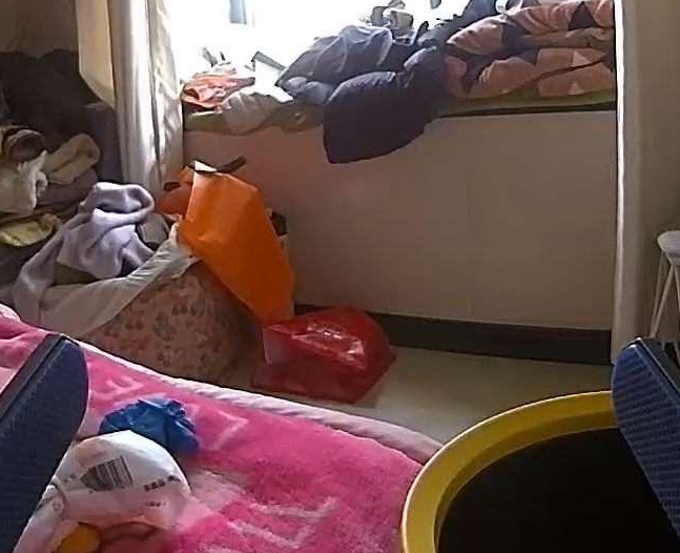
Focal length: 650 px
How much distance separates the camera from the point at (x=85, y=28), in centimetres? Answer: 188.0
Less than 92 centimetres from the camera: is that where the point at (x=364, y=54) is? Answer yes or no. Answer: no
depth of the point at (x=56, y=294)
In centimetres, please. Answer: 153.0
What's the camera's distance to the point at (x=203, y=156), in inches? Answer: 78.7
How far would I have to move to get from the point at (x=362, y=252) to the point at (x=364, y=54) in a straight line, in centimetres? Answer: 54.2
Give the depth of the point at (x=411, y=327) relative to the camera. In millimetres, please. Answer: 1781
